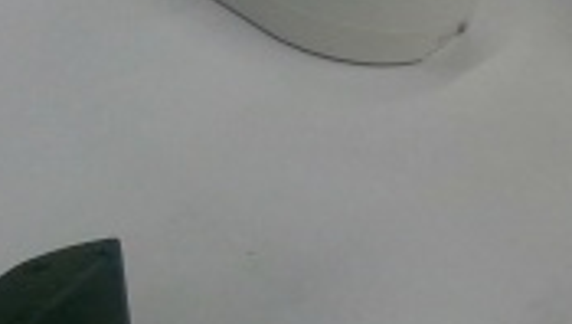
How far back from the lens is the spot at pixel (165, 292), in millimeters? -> 177 millimeters.
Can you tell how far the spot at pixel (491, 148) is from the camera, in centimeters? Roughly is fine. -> 23 centimeters.
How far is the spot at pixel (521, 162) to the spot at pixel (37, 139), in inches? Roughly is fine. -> 6 inches.
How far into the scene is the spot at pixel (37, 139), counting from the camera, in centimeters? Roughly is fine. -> 21 centimeters.
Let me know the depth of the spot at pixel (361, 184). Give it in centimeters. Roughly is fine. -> 21 centimeters.
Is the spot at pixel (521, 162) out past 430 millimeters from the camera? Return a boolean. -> False
